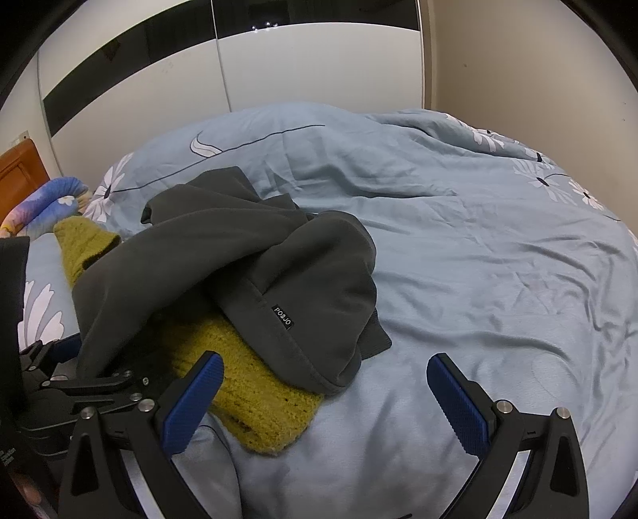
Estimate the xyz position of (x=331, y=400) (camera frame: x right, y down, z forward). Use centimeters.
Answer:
(0.7, 10.4, 19.7)

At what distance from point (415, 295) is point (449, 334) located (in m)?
0.063

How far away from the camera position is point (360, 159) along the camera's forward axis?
14.44 inches

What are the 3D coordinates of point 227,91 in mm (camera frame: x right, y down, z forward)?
(-424, -850, 796)

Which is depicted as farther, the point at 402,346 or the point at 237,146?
the point at 237,146

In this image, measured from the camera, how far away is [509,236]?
0.264 m

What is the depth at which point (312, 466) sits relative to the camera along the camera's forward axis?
0.149 meters

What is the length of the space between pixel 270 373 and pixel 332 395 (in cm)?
6.0

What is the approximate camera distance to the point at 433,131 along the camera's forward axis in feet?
1.823

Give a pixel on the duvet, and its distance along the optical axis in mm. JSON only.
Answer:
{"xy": [478, 260], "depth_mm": 269}

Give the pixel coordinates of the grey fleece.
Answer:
(239, 264)

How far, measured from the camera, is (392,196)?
0.382m

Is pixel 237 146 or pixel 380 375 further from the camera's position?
pixel 237 146

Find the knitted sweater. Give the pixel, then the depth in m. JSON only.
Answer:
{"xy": [255, 383], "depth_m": 0.168}

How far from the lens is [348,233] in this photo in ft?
0.731

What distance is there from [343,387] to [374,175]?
32.6cm

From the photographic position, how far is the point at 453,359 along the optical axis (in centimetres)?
19.3

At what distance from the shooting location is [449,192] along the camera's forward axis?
1.189ft

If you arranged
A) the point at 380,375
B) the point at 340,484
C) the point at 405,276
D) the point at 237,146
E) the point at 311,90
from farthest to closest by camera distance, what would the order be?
the point at 311,90 → the point at 237,146 → the point at 405,276 → the point at 380,375 → the point at 340,484

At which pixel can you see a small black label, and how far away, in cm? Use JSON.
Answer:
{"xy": [283, 317], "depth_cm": 19.5}

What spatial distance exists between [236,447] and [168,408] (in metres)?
0.138
